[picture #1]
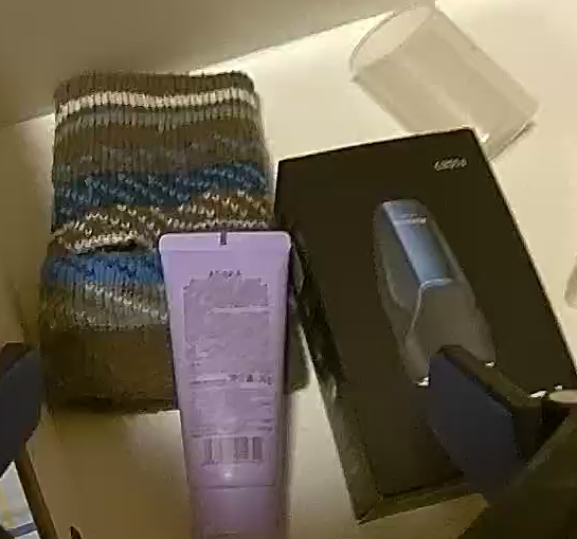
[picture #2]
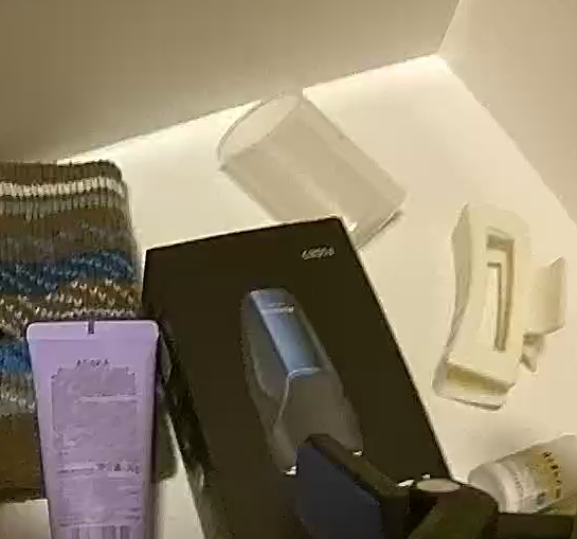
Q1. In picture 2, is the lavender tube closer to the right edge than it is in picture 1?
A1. no

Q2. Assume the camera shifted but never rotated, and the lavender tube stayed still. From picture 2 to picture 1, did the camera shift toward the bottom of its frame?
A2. yes

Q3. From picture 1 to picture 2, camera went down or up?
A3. up

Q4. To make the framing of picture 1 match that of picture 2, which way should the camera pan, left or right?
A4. right

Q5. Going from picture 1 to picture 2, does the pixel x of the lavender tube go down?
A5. yes

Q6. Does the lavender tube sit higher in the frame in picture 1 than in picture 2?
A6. yes

